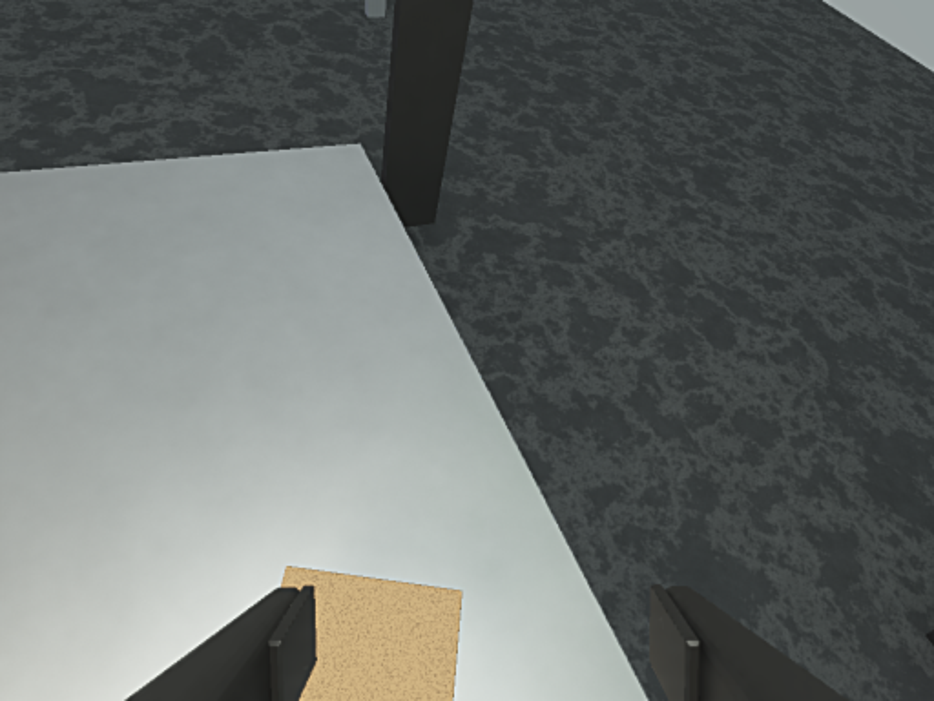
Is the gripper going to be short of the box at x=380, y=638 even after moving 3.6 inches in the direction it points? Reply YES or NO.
YES
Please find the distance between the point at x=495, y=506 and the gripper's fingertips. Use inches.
16.4 inches
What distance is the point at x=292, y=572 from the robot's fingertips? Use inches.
11.3 inches
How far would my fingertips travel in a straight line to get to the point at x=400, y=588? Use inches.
11.0 inches
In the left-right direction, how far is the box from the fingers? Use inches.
Left 2.2 inches
